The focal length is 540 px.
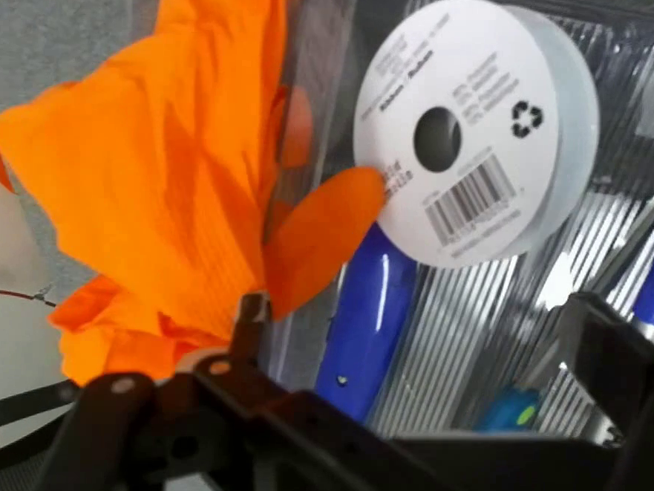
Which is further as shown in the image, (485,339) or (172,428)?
(485,339)

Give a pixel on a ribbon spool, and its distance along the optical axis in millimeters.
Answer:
(499, 159), 165 millimeters

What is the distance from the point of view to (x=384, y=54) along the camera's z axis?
195mm

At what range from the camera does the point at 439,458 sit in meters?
0.09

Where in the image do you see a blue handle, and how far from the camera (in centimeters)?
(366, 327), 22.1 centimeters

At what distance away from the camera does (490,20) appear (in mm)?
165

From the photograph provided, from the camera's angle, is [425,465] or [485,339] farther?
[485,339]

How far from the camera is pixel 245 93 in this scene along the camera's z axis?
16.8 cm

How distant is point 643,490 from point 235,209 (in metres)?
0.13

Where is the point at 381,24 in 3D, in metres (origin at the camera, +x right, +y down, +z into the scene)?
(0.021, -0.085, 0.211)

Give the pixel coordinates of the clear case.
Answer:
[459, 341]

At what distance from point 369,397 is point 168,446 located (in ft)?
0.45

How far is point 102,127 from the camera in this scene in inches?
6.65

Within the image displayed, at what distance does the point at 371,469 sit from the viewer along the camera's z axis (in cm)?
7.8

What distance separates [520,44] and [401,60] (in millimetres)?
43

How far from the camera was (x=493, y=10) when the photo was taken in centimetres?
16.4

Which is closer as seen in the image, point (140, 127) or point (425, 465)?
point (425, 465)

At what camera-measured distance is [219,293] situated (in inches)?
6.52

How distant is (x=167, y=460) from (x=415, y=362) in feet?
0.49

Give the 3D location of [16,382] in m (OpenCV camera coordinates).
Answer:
(-0.832, 0.366, 1.444)
